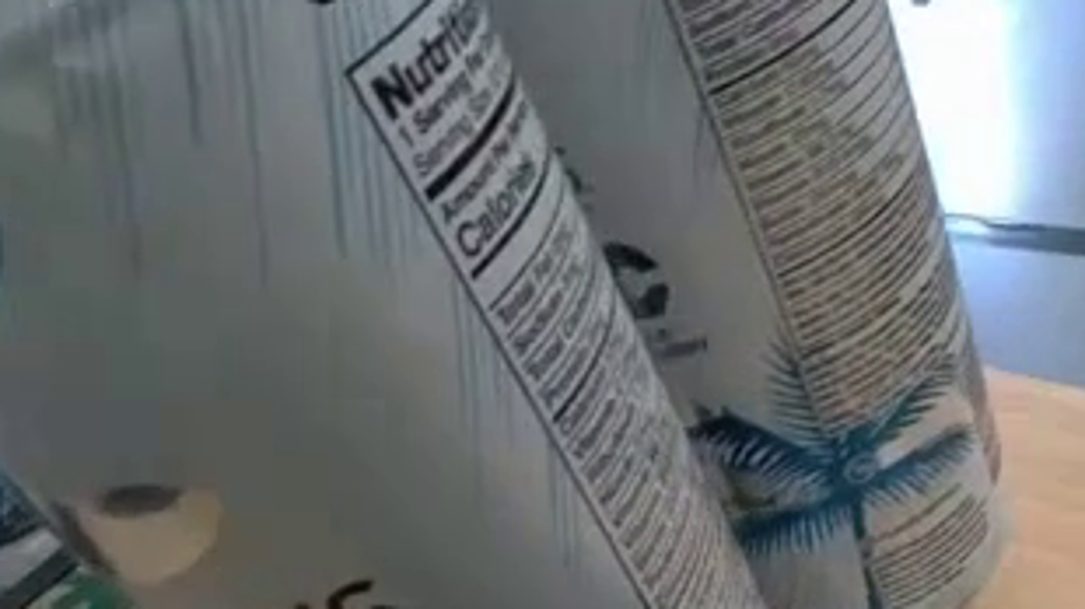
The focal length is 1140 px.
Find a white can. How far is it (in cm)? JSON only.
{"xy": [106, 106], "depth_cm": 7.4}
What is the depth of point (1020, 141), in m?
2.239
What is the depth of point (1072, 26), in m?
2.496
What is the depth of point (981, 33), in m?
2.662
